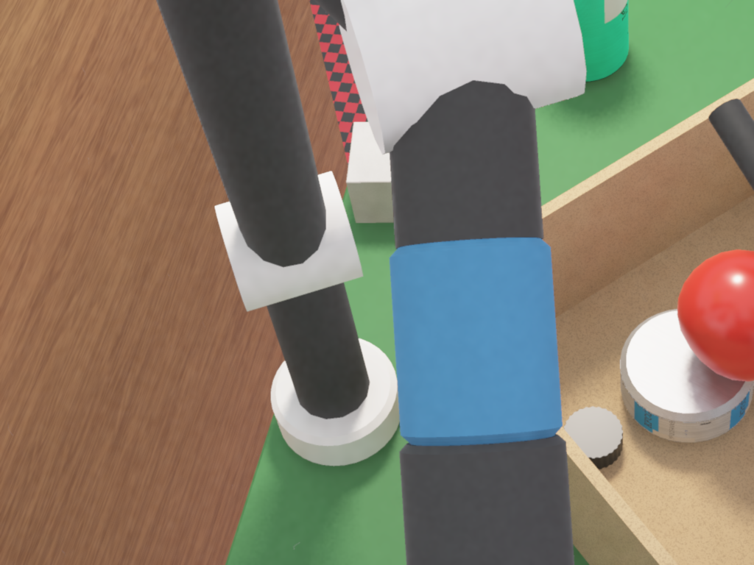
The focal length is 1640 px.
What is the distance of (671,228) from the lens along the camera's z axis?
3.673 ft

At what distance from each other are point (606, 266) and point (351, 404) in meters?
0.20

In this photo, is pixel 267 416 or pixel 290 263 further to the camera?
pixel 267 416

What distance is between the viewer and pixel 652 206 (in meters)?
1.08

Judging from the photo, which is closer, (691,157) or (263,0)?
(263,0)

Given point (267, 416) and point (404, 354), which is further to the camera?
point (267, 416)

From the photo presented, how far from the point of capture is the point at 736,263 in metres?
0.99

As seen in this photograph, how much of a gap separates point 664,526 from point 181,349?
0.70m

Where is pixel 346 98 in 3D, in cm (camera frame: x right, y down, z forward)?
(-4.6, -27.7, 246.7)

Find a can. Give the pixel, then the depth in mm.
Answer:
(677, 385), 1034 mm

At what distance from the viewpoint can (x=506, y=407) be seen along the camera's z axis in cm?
51.5

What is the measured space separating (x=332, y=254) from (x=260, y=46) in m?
0.23

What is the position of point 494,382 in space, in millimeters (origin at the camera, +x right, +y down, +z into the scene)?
(37, 31, 515)

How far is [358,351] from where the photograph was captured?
3.374 feet

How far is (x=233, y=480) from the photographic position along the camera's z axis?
1818 mm

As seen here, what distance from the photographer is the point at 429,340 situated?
0.52 metres

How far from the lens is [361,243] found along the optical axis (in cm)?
117.7

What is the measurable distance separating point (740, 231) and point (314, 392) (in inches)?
12.86
